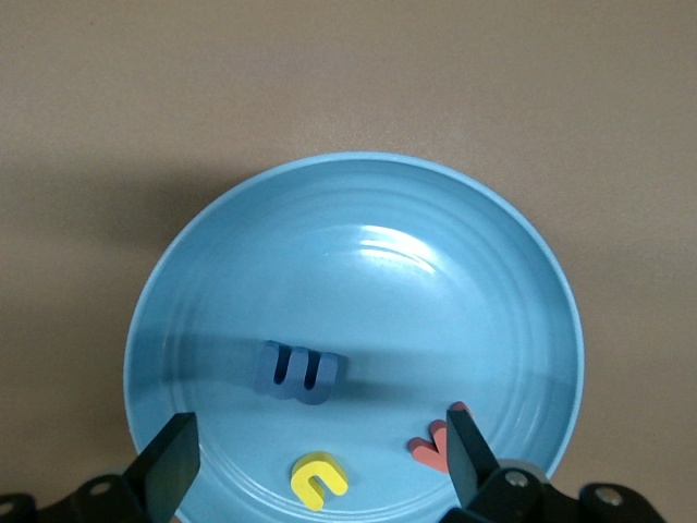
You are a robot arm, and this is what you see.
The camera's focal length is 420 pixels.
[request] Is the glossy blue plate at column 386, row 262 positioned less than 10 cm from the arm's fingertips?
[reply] yes
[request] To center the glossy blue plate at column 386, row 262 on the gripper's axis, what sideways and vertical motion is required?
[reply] 2.7 cm right, 5.6 cm up
